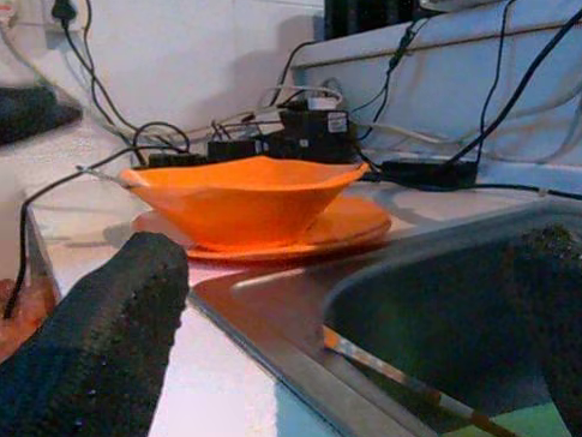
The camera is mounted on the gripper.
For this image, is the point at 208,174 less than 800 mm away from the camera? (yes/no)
yes
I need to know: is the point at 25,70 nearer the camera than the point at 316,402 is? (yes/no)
no
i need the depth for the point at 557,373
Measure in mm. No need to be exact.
82 mm
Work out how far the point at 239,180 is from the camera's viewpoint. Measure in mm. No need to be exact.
486 mm
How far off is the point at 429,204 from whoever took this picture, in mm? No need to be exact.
515 mm
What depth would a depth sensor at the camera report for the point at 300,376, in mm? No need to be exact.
201 mm
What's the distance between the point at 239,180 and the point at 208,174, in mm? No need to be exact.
33 mm
